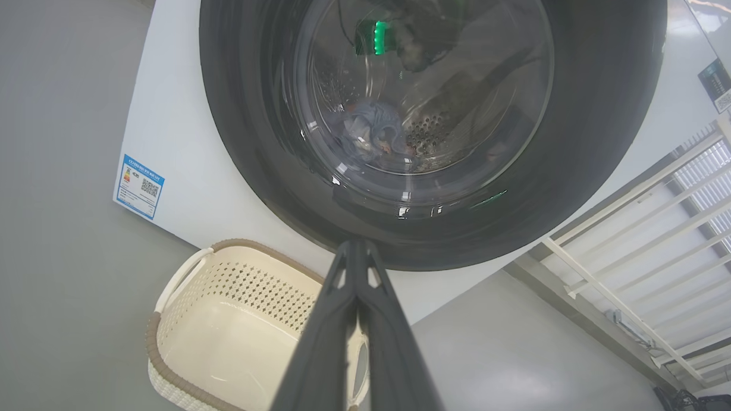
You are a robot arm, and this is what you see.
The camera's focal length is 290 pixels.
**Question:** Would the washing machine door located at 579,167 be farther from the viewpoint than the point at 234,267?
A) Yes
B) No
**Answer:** B

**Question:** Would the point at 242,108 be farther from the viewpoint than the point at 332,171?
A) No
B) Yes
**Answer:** A

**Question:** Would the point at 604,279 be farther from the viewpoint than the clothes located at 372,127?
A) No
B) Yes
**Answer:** B

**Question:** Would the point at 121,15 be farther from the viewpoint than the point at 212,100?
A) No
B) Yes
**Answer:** B

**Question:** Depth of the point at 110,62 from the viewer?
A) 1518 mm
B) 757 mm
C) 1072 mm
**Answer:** B

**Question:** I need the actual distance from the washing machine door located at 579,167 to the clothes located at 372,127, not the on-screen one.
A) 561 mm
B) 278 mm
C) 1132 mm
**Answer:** B

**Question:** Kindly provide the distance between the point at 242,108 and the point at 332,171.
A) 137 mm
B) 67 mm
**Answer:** A

